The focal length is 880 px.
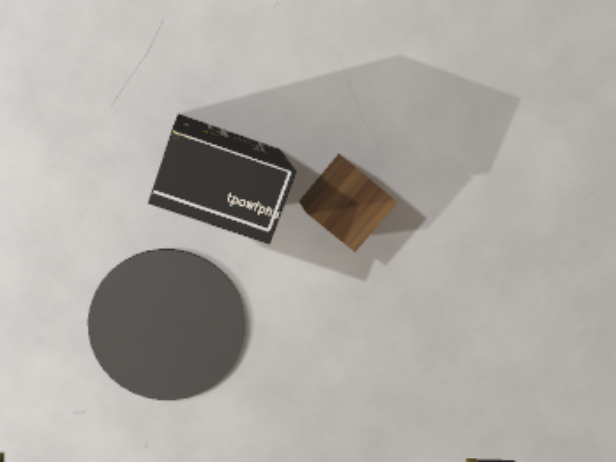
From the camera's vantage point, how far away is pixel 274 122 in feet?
1.648

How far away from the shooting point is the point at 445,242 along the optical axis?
0.528 meters

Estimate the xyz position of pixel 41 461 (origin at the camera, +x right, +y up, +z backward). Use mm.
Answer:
(-165, -143, -527)

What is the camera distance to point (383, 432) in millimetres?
549

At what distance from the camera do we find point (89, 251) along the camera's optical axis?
19.87 inches

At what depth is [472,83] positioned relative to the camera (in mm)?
511

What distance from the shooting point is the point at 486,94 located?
0.513 meters

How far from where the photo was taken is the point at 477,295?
0.537m

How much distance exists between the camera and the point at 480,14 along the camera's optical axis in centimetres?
50.4

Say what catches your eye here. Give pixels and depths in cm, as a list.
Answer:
- coaster [166, 325]: 51.5 cm
- block [346, 203]: 48.0 cm
- box [223, 178]: 41.1 cm
